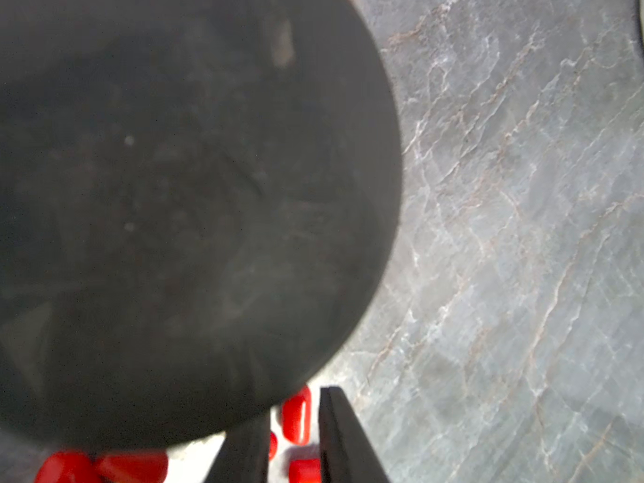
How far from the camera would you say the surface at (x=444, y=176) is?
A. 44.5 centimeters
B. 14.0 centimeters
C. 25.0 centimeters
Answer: B. 14.0 centimeters
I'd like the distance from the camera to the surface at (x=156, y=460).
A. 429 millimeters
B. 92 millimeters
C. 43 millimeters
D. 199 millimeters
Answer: B. 92 millimeters
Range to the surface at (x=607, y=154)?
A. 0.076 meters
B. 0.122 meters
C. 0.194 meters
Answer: C. 0.194 meters
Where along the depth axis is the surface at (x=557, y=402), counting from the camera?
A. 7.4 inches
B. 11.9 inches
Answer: A. 7.4 inches
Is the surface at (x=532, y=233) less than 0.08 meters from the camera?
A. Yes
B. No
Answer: B. No
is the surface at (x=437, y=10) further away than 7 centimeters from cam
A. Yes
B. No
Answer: A. Yes
